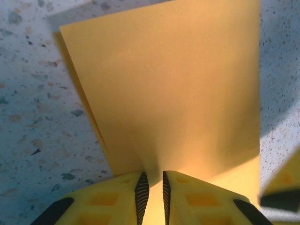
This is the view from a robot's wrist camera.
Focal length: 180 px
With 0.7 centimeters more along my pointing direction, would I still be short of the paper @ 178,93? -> Yes
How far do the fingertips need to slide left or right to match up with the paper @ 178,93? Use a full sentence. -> Centering the tool tip on the paper @ 178,93 calls for a sideways translation of 1.3 centimeters right.
